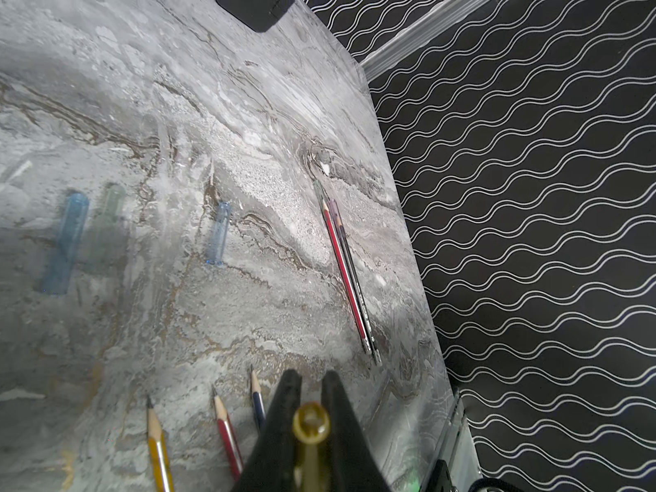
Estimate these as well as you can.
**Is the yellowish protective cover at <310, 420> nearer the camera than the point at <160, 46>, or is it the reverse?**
The yellowish protective cover at <310, 420> is the nearer one.

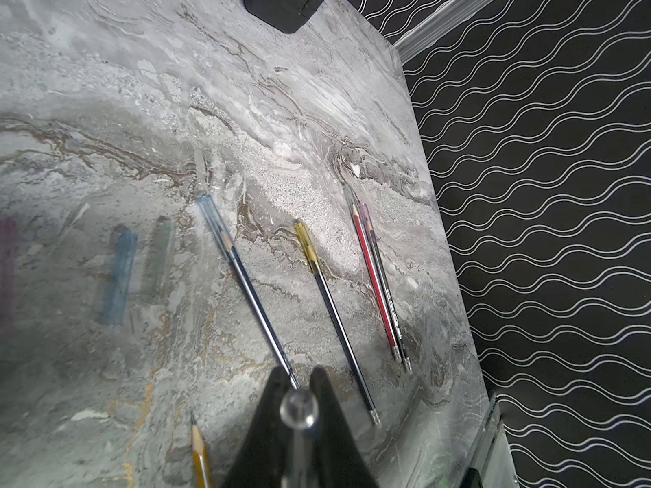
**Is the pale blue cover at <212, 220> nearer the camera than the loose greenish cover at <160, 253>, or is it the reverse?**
The loose greenish cover is the nearer one.

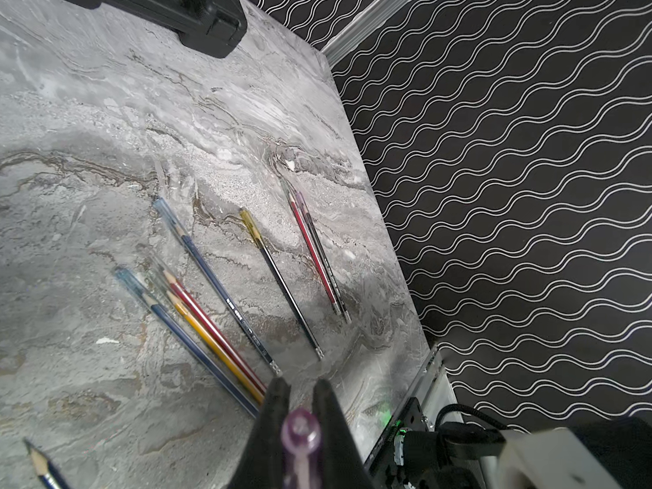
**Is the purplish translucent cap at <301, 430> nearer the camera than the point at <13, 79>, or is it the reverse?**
The purplish translucent cap at <301, 430> is the nearer one.

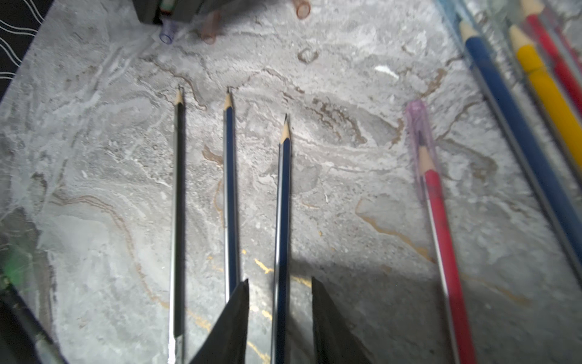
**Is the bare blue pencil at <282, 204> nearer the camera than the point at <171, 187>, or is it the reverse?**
The bare blue pencil at <282, 204> is the nearer one.

